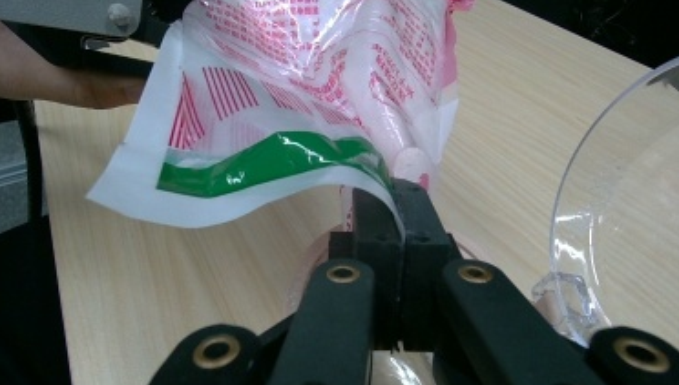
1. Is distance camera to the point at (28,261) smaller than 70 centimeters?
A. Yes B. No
A. Yes
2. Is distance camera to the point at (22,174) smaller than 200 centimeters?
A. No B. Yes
B. Yes
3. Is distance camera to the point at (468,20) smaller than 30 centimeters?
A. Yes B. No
B. No
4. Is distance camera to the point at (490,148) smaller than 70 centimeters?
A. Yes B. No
A. Yes
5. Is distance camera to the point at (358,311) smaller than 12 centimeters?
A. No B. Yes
B. Yes
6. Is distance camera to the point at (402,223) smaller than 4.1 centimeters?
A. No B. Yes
A. No
